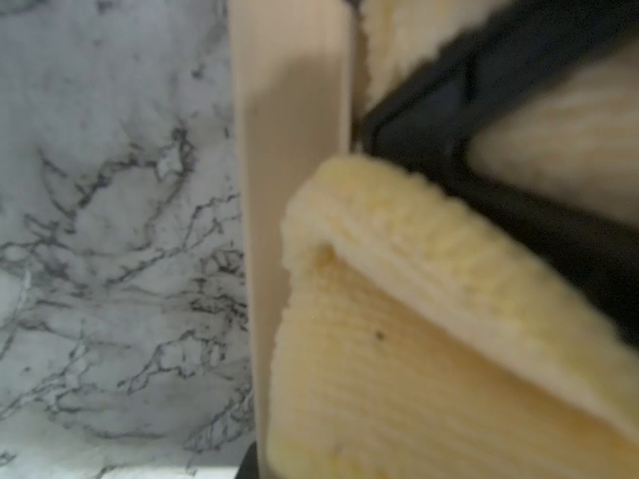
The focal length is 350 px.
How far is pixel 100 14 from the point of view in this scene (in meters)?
0.060

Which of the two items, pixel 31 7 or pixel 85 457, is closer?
pixel 31 7

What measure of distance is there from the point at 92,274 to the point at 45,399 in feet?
0.115

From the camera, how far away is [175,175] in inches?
2.76

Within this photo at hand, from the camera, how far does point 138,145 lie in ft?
0.221

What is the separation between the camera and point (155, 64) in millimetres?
64

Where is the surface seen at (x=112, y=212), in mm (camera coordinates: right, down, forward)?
(-43, -5, 70)

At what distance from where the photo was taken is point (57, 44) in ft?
0.198

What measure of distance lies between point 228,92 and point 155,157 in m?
0.019

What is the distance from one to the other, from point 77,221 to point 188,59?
3.8cm

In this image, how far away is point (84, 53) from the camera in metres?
0.061

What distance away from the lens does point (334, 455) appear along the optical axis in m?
0.054

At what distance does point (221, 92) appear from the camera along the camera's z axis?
67 millimetres

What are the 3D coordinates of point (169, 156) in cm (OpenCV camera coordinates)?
(-3.0, -1.5, 6.9)

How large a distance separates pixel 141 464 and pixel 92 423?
17 millimetres

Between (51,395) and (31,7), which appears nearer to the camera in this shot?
(31,7)

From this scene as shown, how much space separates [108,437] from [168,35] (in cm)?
9.0

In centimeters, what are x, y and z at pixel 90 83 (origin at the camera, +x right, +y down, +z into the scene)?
(-4.2, -2.6, 6.3)

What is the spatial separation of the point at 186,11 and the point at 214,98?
0.014m

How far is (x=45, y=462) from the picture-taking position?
86 millimetres
